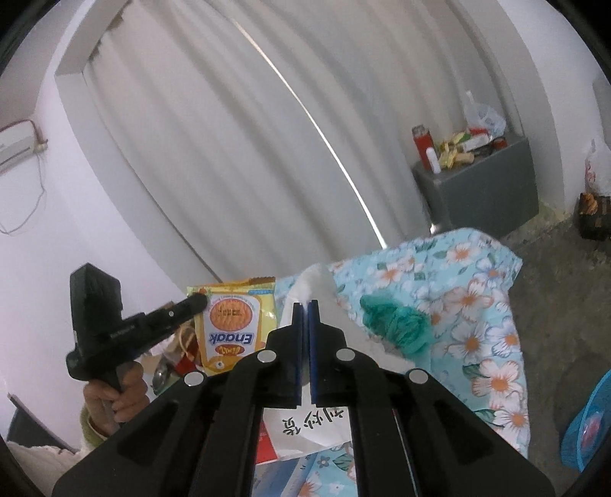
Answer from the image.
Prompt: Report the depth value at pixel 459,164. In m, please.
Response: About 0.741 m

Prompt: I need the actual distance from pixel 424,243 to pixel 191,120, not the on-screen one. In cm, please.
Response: About 121.4 cm

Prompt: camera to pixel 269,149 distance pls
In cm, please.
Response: About 105.8 cm

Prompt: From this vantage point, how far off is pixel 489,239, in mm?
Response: About 378 mm

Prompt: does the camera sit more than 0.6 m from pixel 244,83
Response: Yep

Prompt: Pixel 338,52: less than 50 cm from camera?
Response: Nope

